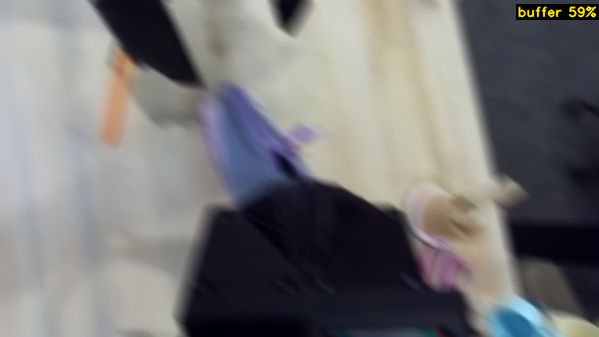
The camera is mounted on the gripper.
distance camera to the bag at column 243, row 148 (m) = 0.353
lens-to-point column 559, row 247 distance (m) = 1.210
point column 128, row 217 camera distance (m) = 0.370
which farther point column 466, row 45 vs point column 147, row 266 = point column 466, row 45
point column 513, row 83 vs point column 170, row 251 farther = point column 513, row 83
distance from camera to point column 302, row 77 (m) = 0.459
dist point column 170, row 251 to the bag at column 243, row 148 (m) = 0.141
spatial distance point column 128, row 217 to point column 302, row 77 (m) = 0.268
